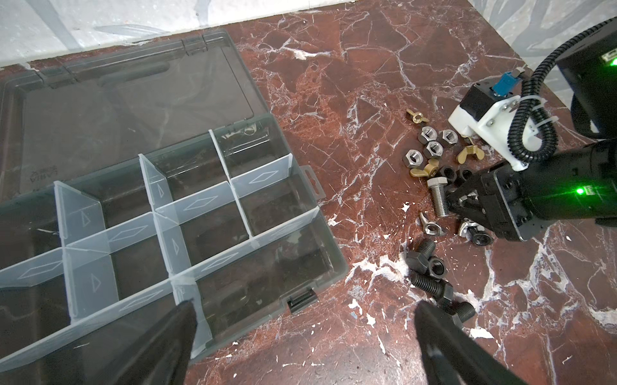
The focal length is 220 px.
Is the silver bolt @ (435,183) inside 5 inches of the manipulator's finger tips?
No.
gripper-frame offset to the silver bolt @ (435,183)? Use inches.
Right: 7.0 inches, down: 1.4 inches, forward: 8.0 inches.
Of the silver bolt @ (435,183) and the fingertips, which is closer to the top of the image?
The silver bolt @ (435,183).
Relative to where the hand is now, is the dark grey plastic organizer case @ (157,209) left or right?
Left.
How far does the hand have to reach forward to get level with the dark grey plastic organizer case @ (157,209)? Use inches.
About 4.6 inches.
